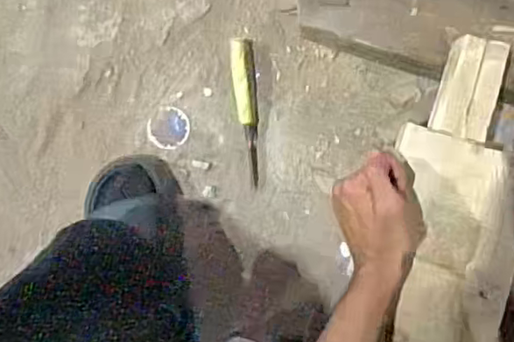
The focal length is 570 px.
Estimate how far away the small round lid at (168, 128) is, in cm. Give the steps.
Endpoints: (146, 128), (191, 128)
True size ≈ 5.8 cm
Size in pixels = 191 - 146 = 45 px
Distance from the camera = focal length * true size / size in pixels = 570 * 5.8 / 45 = 73.5 cm
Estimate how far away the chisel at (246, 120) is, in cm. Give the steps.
Endpoints: (241, 37), (251, 185)
True size ≈ 18.6 cm
Size in pixels = sqrt((251 - 241)^2 + (185 - 37)^2) = 148 px
Distance from the camera = focal length * true size / size in pixels = 570 * 18.6 / 148 = 71.6 cm
